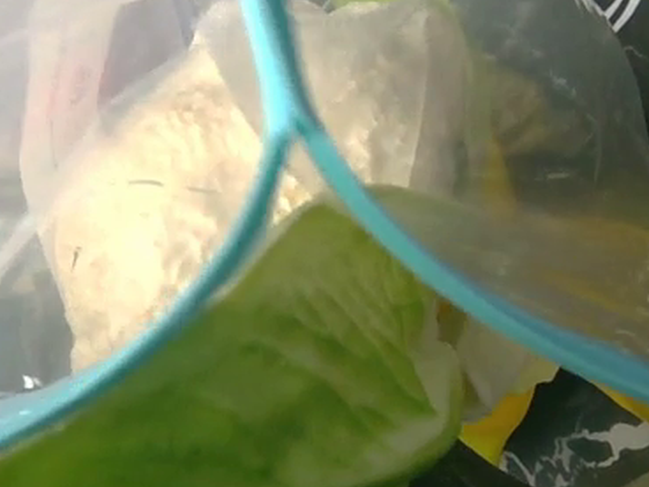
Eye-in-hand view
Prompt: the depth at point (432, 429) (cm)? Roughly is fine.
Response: about 10 centimeters

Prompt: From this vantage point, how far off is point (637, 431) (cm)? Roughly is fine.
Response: about 21 centimeters

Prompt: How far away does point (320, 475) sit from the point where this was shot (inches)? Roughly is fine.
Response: about 3 inches

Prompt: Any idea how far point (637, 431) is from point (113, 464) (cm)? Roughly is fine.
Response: about 17 centimeters

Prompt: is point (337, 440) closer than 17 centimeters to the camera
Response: yes

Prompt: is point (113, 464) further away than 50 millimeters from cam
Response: yes

